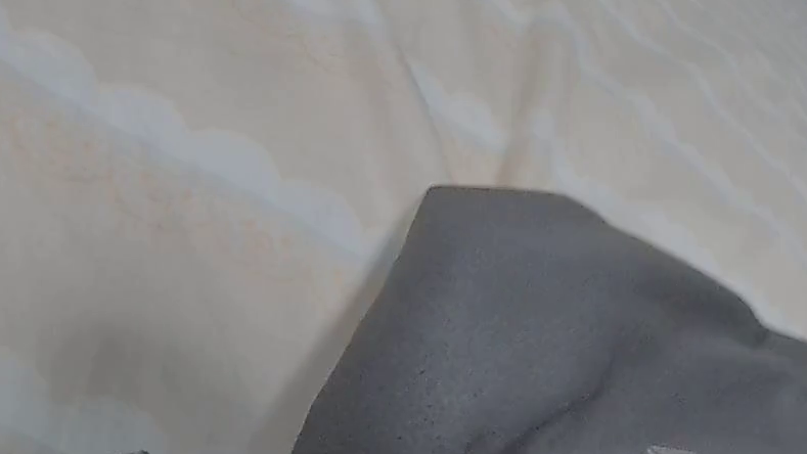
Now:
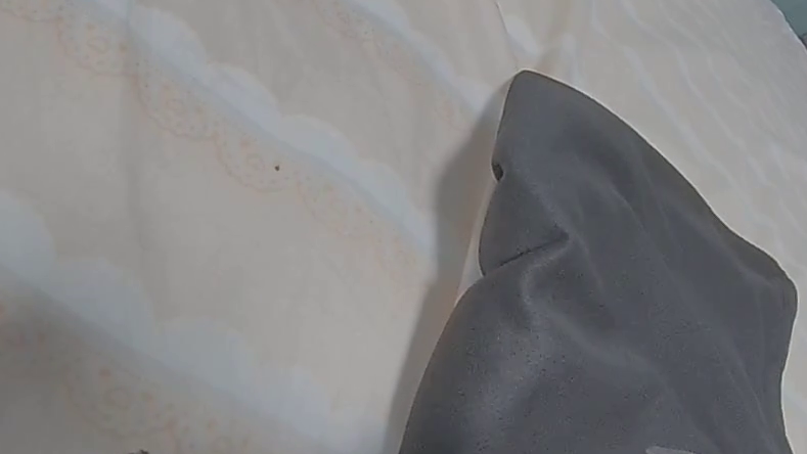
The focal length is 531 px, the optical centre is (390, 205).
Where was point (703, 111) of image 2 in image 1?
[734, 141]
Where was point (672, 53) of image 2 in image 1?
[690, 73]
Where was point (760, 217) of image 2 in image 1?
out of view
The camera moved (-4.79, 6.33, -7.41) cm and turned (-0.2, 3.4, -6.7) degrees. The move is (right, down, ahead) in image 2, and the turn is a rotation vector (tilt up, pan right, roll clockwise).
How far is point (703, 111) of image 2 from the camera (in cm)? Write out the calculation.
Same point in image 1: (734, 141)
Lens distortion: too large to triangulate
Estimated depth ≈ 42.3 cm
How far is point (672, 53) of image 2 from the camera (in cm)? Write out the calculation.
Same point in image 1: (690, 73)
Lens distortion: too large to triangulate
Estimated depth ≈ 42.4 cm
